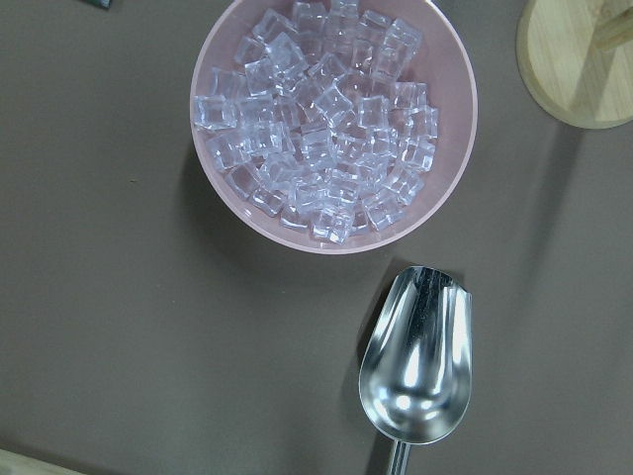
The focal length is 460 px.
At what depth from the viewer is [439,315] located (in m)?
0.405

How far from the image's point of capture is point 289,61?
1.129ft

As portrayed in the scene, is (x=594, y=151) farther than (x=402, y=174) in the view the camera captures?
Yes

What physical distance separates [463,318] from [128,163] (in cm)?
32.7

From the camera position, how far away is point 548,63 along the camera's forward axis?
40.6 cm

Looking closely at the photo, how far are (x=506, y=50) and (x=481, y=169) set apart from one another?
0.360ft

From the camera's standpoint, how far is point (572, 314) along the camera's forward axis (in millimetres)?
432

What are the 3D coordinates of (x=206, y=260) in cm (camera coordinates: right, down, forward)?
(-10.1, 2.2, 41.4)

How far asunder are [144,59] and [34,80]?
0.098 meters

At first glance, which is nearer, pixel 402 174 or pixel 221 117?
pixel 221 117

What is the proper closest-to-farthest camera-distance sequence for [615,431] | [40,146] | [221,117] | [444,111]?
[221,117]
[444,111]
[40,146]
[615,431]

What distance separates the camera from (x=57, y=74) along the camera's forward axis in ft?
1.305

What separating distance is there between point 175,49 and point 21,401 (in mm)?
345

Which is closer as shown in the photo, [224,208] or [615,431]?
[224,208]

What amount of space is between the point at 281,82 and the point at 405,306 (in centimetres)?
21.4

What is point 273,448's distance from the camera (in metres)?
0.427

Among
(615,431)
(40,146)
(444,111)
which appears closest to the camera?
(444,111)

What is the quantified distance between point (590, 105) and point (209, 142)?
339 millimetres

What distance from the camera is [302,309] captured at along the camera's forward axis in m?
0.420

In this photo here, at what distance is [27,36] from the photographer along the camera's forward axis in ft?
1.295

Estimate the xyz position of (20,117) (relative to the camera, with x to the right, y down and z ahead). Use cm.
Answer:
(-26.0, -10.4, 39.8)

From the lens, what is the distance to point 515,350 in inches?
17.00

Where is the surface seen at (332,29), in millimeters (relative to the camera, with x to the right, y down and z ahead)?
(12, -159, 351)
